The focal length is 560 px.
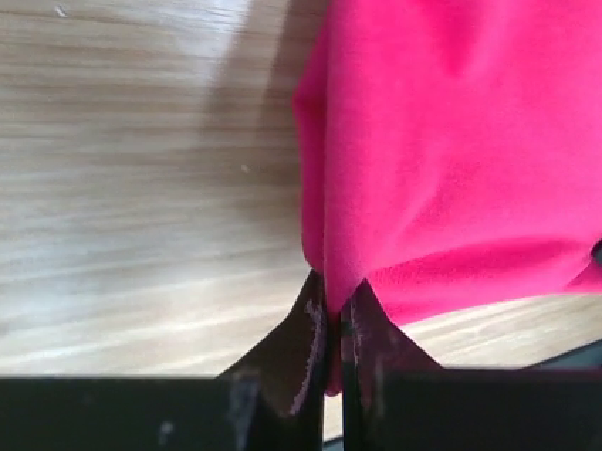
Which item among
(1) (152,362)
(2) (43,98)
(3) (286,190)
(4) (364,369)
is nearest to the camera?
(4) (364,369)

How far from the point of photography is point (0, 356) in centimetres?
14.1

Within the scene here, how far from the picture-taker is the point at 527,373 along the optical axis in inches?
1.30

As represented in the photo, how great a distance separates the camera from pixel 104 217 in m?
0.128

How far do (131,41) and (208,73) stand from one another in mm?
17

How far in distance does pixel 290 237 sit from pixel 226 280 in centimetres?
2.1

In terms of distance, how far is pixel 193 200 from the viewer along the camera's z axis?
0.136m

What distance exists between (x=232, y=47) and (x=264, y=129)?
23 millimetres

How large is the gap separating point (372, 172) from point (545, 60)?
0.206 ft

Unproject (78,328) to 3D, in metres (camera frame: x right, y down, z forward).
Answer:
(-0.056, 0.026, 0.146)

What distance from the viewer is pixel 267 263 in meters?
0.163

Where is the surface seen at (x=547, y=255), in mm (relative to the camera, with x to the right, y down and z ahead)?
(96, 12, 211)

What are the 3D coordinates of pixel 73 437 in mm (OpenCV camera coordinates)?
(-13, 12, 33)

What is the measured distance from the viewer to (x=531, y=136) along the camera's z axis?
6.66 inches

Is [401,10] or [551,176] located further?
[551,176]

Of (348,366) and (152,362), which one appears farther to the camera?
(152,362)

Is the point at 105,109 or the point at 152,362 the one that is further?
the point at 152,362

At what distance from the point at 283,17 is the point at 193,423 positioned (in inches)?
3.91

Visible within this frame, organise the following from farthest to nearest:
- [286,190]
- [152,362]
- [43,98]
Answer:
1. [152,362]
2. [286,190]
3. [43,98]

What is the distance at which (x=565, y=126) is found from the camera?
17.3cm

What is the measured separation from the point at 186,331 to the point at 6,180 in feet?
0.232

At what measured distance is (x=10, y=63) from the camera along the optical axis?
0.326 feet

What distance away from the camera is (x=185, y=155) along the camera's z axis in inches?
5.00
